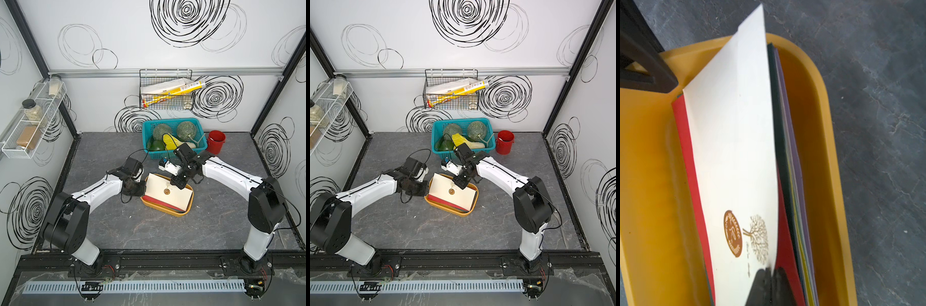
From the wrist cam's point of view, where is the storage box at <632, 175> relative to the gripper's aim, horizontally and vertically? No need to be exact. Tell me briefly. 5 in left and 0 in up should do it.
